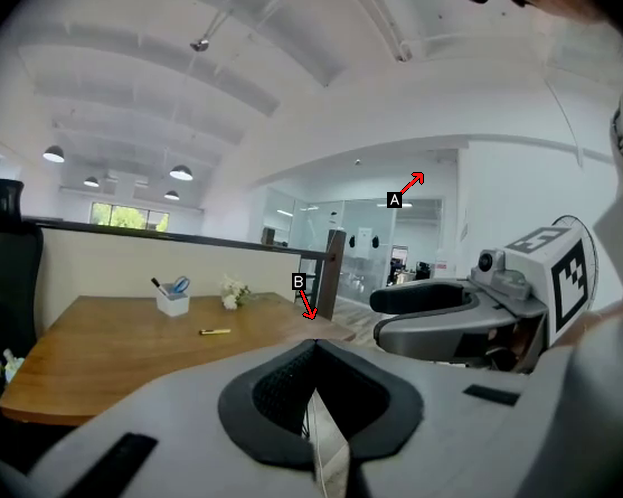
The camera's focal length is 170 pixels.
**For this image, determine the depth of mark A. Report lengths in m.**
2.84 m

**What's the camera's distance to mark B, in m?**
0.74 m

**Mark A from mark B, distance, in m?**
3.52 m

